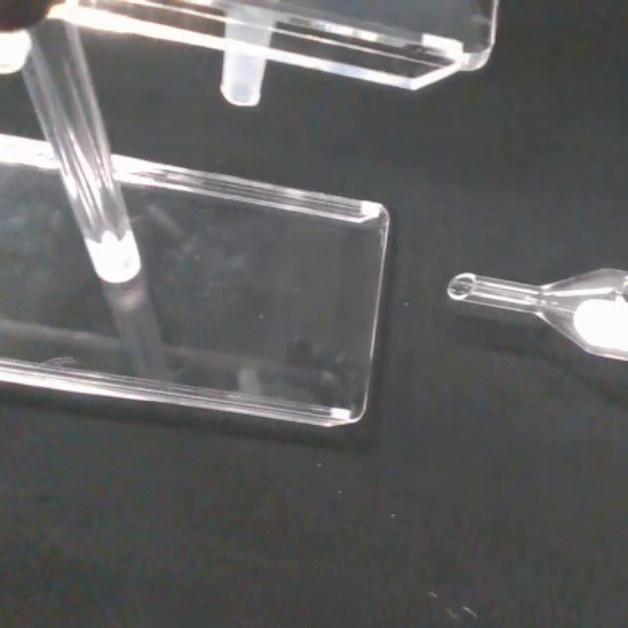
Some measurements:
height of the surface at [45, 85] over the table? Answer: Its height is 11.5 centimetres.
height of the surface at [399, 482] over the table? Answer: It's 0.0 centimetres up.
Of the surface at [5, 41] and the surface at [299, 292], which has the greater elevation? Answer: It's the surface at [5, 41].
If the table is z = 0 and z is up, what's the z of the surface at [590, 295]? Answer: Its height is 1.6 centimetres.
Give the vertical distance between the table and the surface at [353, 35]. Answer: Its height is 18.3 centimetres.
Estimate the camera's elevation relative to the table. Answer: It's 29.4 centimetres up.
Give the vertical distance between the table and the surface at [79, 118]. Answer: Its height is 9.9 centimetres.
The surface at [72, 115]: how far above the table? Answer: It's 10.2 centimetres up.
